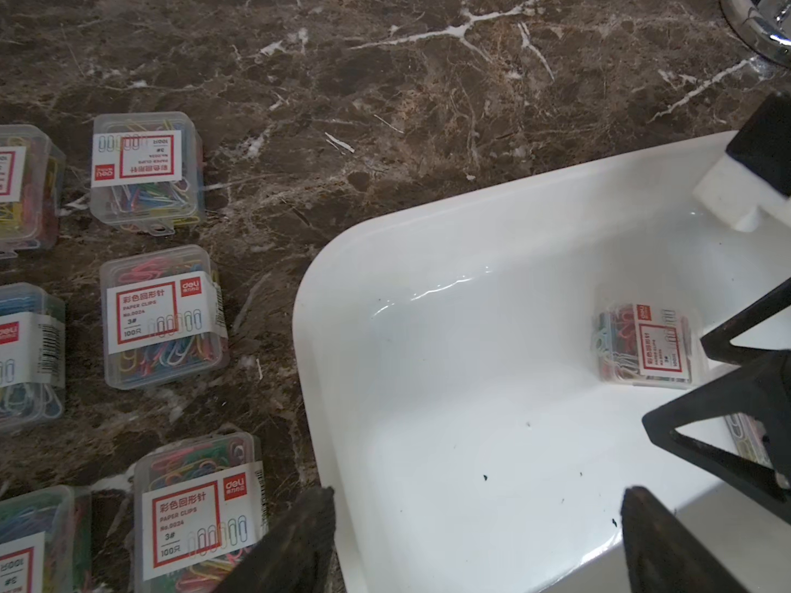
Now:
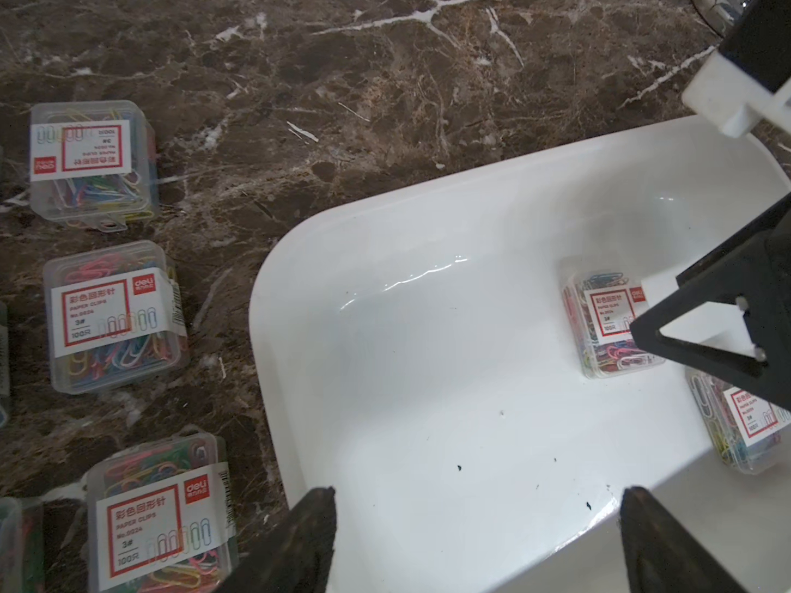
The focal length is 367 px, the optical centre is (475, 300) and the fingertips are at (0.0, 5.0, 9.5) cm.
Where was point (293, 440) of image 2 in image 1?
[332, 443]
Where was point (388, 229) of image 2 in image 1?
[420, 241]
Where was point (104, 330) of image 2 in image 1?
[154, 330]
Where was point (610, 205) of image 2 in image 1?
[638, 220]
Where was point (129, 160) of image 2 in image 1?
[180, 168]
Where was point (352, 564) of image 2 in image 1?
[381, 569]
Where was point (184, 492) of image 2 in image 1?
[223, 489]
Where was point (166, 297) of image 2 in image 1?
[210, 299]
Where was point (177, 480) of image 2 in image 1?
[217, 477]
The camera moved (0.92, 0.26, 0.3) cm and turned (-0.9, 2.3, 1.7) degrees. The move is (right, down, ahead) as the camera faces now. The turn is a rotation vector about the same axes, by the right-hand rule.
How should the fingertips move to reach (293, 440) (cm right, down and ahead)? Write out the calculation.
Same point in image 1: (332, 443)
Lens distortion: small
Corrected for the turn = (332, 443) rotated by (0.9, -2.3, -1.7) degrees = (320, 443)
Disparity in x = 320 - 293 = 27 px
Pixels from centre = 320 - 475 = -155 px
Depth = (focal length · move right - pixels from centre · move ahead) / disparity = (367 · 0.92 - (-155) · 0.3) / 27 = (337.64 - (-46.5)) / 27 = 384.14 / 27 = 14.2 cm
Right of the camera ≈ -7.1 cm
Down from the camera ≈ 5.0 cm
From the fingertips = (right, down, depth) - fingertips = (-7.1, 5.0, 14.2) - (0.0, 5.0, 9.5) = (-7.1, 0.0, 4.7) cm
Would closing now pinch that exact spot? no
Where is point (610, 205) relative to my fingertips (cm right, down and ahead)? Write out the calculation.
Same point in image 1: (638, 220)
Lens distortion: small, but non-square pixels can throw off triangulation
Depth by eye ≈ 30.3 cm
Right of the camera ≈ 11.2 cm
Down from the camera ≈ -7.4 cm
From the fingertips = (right, down, depth) - fingertips = (11.2, -7.4, 30.3) - (0.0, 5.0, 9.5) = (11.2, -12.4, 20.8) cm
Would closing now pinch that exact spot? no
